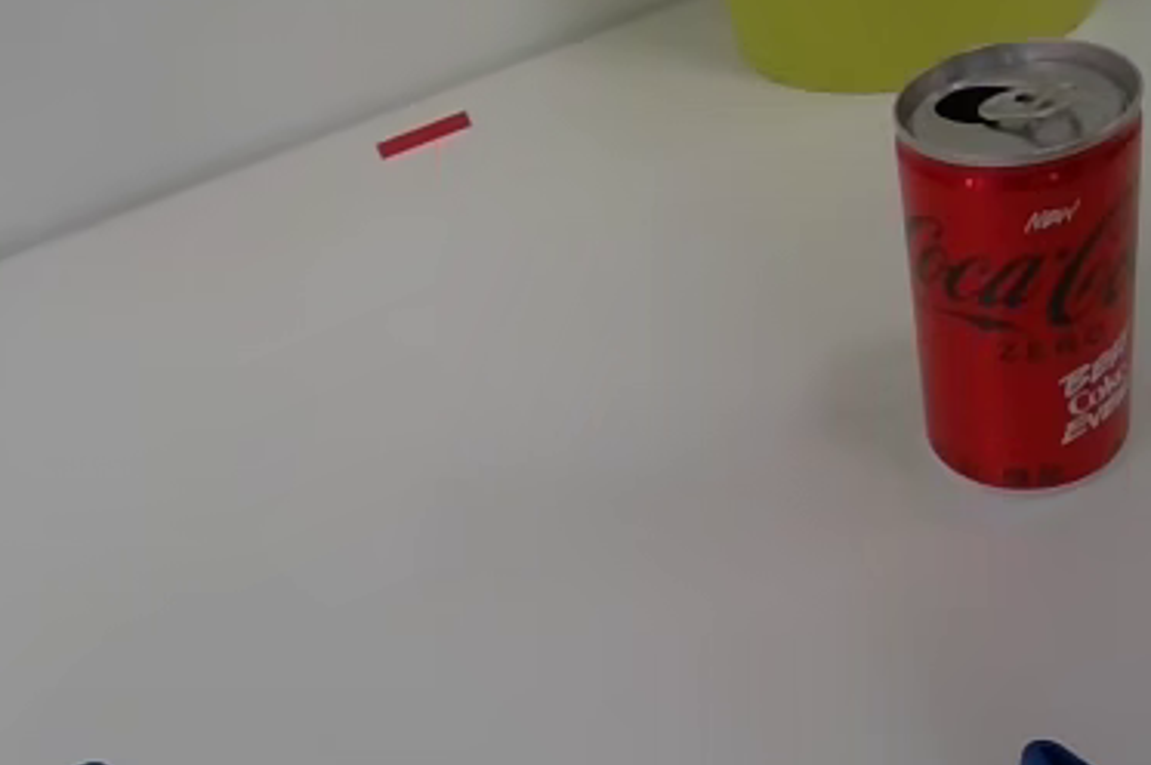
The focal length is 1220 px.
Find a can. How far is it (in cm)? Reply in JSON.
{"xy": [1022, 269], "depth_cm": 26.5}
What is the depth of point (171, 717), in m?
0.337
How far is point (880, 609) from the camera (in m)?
0.296
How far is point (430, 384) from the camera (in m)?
0.424
